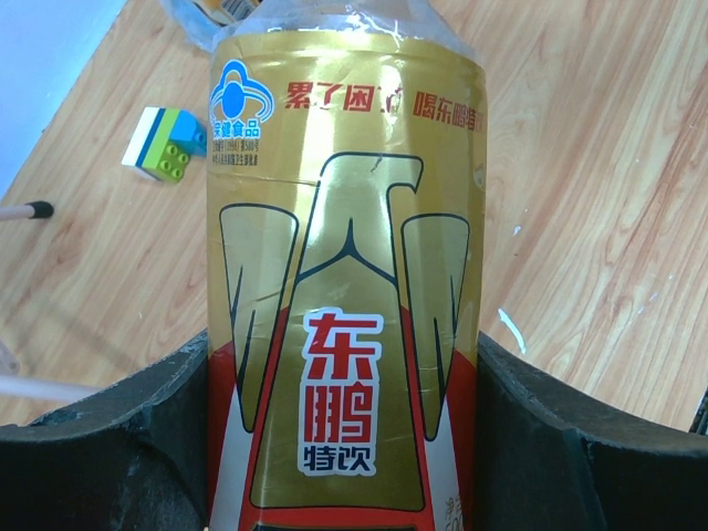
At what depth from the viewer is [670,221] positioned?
0.30 m

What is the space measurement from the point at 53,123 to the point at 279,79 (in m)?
0.62

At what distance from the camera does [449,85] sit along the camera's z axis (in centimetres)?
9.4

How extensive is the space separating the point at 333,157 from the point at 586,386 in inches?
10.61

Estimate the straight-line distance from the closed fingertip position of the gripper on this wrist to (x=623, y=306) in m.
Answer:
0.23

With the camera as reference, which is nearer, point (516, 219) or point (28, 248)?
point (516, 219)

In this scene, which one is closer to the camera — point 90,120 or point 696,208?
point 696,208

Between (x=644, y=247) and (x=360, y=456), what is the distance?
0.29m

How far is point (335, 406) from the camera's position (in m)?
0.09

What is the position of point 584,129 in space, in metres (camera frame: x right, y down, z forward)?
(0.165, -0.097, 0.343)

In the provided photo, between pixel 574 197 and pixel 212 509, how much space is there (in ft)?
1.02

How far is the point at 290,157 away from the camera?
0.293ft

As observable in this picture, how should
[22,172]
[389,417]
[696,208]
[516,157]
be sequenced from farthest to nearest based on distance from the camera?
[22,172] → [516,157] → [696,208] → [389,417]

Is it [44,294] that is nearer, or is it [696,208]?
[696,208]

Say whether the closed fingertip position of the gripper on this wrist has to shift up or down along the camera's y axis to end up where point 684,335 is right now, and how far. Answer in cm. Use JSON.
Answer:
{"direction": "down", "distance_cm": 2.3}

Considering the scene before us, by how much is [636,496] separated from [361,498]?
0.164ft

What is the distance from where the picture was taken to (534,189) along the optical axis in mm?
343

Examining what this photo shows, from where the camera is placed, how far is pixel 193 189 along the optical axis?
462 millimetres

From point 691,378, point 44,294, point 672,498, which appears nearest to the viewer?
point 672,498

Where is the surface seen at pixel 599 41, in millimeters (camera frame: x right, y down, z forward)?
(185, -169, 360)

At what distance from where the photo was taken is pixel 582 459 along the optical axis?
0.210 feet

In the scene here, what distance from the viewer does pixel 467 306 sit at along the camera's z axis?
102 mm

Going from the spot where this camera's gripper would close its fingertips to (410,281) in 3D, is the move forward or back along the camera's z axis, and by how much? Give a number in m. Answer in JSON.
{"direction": "back", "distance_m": 0.057}

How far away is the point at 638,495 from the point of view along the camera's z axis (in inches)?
2.11

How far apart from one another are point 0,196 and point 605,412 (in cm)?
71.2

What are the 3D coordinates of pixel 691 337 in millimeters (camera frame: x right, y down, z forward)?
(201, 43, 282)

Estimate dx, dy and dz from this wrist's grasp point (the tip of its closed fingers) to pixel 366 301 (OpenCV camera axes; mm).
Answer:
(5, -12, -59)
